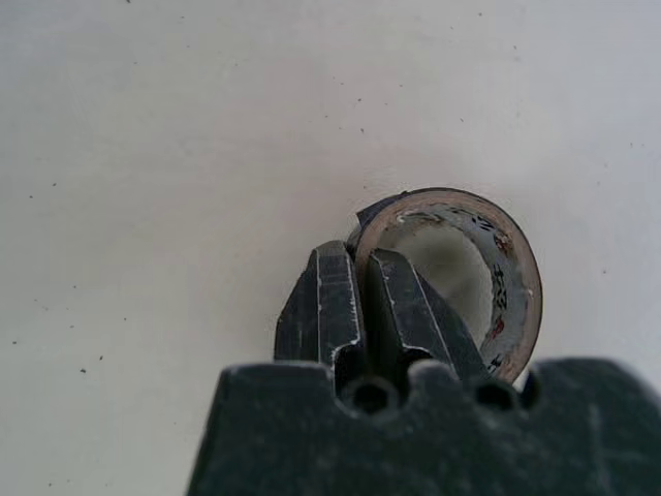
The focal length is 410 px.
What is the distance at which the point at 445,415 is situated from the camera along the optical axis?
5.4 cm

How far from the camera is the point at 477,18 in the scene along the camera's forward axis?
13.1 cm

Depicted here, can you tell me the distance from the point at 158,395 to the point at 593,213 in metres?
0.139

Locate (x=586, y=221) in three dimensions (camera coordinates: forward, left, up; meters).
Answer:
(0.125, -0.081, 0.006)

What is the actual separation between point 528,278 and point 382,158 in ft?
0.174

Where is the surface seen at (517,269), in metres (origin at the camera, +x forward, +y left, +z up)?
(0.113, -0.054, -0.008)

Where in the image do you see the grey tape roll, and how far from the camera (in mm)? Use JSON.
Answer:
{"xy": [460, 273], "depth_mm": 120}

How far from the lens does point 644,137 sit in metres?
0.135

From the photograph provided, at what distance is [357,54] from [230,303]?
83 mm

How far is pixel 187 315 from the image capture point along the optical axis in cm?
11.0

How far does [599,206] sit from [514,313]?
48mm

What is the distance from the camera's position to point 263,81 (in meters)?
0.120

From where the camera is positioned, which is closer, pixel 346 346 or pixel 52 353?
pixel 346 346

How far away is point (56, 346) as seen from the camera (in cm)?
10.6

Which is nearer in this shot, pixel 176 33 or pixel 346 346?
pixel 346 346

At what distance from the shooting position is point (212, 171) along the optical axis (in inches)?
4.54

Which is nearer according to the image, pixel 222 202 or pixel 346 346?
pixel 346 346

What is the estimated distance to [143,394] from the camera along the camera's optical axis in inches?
4.22
